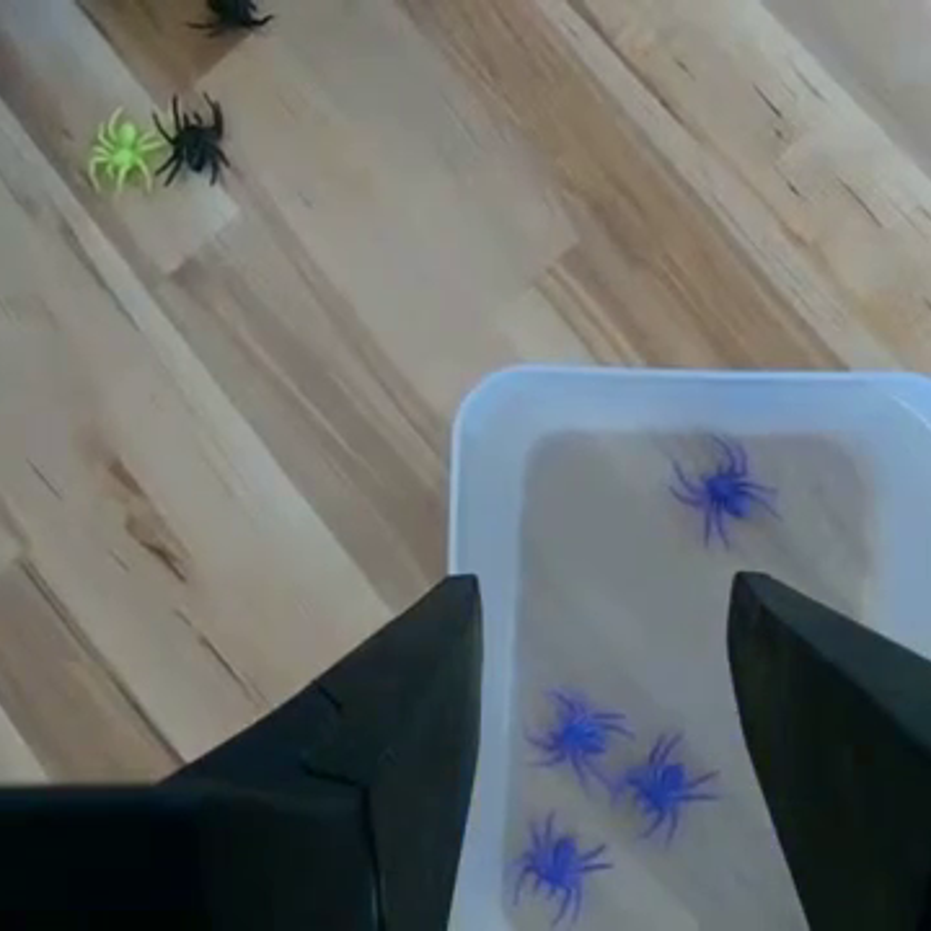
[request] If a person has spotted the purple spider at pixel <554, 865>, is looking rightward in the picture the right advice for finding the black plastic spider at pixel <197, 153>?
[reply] no
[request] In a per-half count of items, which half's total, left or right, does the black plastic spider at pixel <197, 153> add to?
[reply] left
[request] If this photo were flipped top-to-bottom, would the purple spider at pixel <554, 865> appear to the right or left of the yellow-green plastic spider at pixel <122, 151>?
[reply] right
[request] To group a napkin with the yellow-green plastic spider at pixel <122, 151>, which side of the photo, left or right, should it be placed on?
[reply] left
